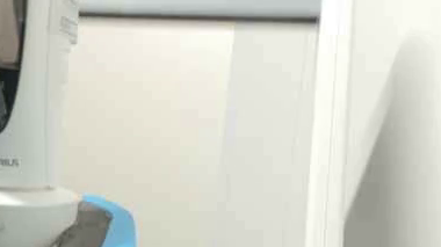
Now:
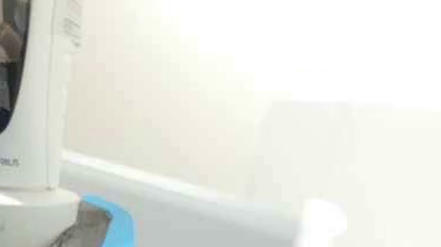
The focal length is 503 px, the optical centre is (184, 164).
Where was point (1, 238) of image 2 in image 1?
moved
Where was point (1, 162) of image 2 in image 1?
moved
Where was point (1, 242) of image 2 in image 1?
moved
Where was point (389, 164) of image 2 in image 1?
out of view
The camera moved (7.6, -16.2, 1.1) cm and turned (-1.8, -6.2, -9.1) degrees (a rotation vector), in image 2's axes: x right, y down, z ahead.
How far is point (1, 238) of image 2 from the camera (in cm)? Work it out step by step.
Match in image 1: it moved, so can't triangulate
Depth by eye ≈ 10.7 cm
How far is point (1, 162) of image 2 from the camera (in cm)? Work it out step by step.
Match in image 1: it moved, so can't triangulate
Depth by eye ≈ 11.0 cm
